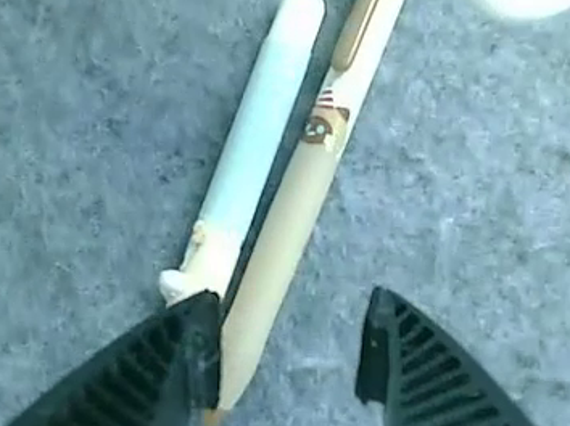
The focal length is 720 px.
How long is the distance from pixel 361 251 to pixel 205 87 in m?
0.056

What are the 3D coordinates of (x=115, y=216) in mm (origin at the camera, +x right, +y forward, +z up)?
(-42, 178, -1)

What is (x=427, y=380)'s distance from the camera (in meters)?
0.106

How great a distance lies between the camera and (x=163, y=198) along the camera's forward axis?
17.8 cm

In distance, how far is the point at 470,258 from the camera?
0.173 metres

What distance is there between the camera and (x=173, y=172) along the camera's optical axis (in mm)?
179

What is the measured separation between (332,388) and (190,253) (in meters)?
0.046

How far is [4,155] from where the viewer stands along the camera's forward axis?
0.593ft

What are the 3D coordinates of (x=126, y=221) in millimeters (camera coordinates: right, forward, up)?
(-39, 178, -2)

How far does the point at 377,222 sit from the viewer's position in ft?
0.576

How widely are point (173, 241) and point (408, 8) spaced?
3.26 inches

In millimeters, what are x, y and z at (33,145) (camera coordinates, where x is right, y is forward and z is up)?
(-63, 181, 17)

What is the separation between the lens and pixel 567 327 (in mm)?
171

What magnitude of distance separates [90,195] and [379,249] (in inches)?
2.83

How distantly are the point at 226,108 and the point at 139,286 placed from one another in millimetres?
49

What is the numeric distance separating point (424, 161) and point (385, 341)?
2.73 inches

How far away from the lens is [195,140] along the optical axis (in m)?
0.179

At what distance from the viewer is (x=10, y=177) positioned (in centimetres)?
18.0
